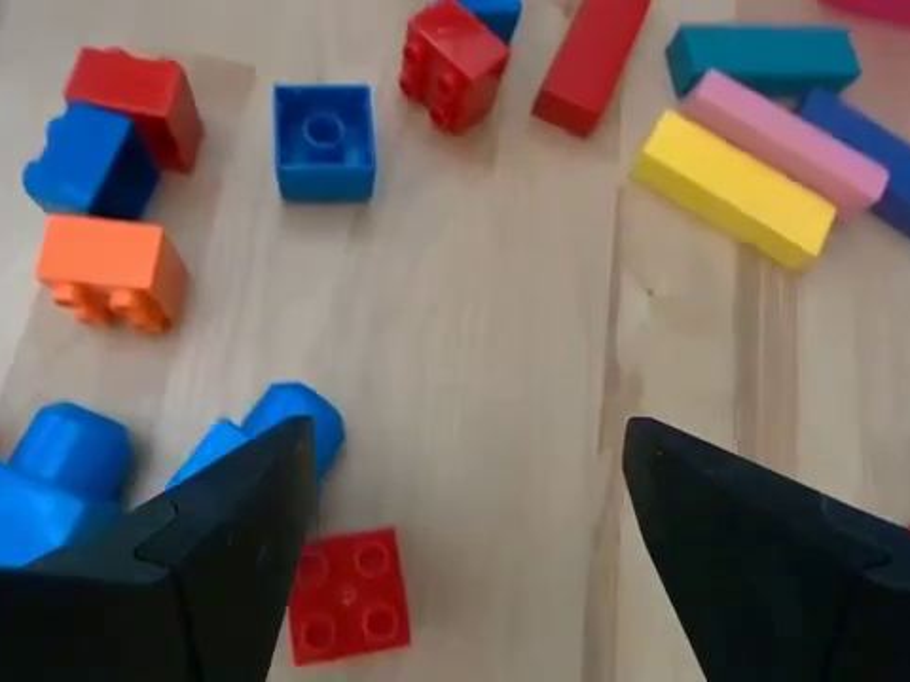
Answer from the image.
Should the arm shift up or down, in the image from its camera, to be aimed at the orange brick @ [112, 271]?
Up
How far away does the small red square brick @ [351, 595] sit from the point where this was shot? (in centimeters)
16.2 cm
remaining fingertip advance to the orange brick @ [112, 271]? (in centimeters)
6.8 cm
I need the distance between the fingertips and the blue square brick @ [323, 141]. (in centimeters)
13.9 cm
In the tool frame, what is the left/right and up/down move toward the small red square brick @ [351, 595]? (in centimeters)
2.6 cm to the left, then 6.2 cm down
Align with the orange brick @ [112, 271]: left or right?
Left
